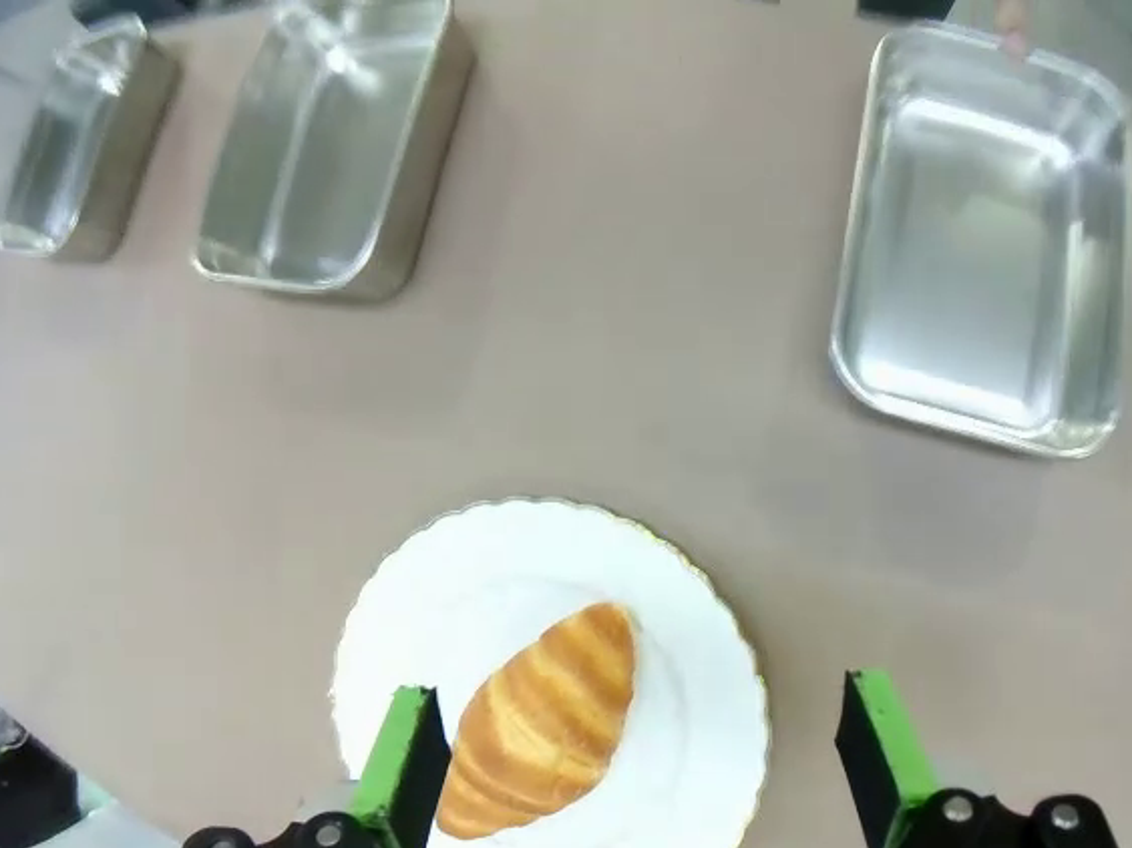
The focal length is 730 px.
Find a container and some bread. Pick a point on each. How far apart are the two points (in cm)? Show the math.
Container: pixel (986, 244), depth ≈ 30.1 cm
Bread: pixel (541, 720), depth ≈ 30.3 cm
Gap across the image ≈ 30.3 cm
Depth gap = 30.3 - 30.1 = 0.2 cm
Straight-line distance = √(gap across the image² + depth gap²) = √(30.3² + 0.2²) = 30.3 cm
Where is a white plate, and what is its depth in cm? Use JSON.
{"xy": [706, 776], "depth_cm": 31.8}
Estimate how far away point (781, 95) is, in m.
0.32
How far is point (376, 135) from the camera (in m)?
0.37
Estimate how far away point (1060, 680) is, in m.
0.29
